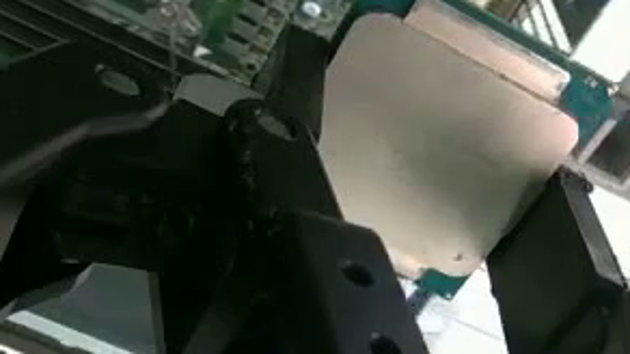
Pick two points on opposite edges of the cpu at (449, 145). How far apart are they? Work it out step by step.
Physical size: about 4.1 cm
Endpoints: (326, 74), (535, 195)
Size in the image = sqrt((535 - 326)^2 + (195 - 74)^2) = 241 px
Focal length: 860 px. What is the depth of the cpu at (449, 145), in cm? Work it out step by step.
Depth = focal length * physical size / size in the image = 860 * 4.1 / 241 = 14.6 cm
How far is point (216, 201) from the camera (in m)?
0.104
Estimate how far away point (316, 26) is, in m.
0.393
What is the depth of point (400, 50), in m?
0.132
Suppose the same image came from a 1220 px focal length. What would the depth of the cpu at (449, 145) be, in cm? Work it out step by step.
Depth = focal length * physical size / size in the image = 1220 * 4.1 / 241 = 20.8 cm
